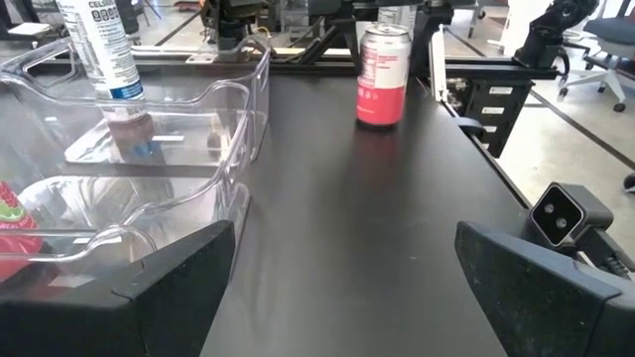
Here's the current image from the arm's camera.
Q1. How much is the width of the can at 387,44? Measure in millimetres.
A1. 61

